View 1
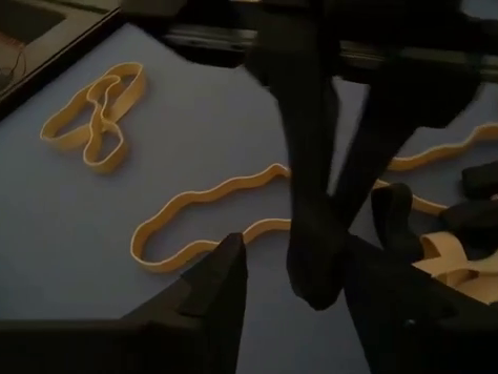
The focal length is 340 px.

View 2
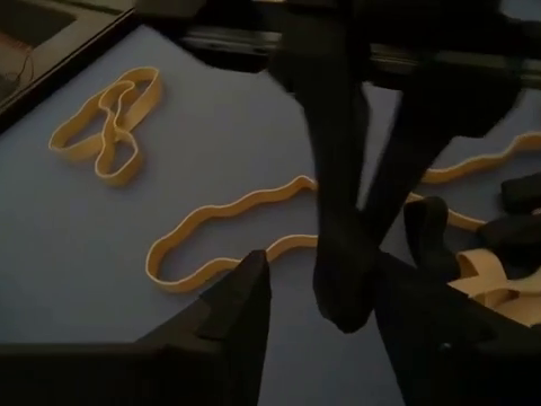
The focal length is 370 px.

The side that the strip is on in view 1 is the left.
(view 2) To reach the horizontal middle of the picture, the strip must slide right.
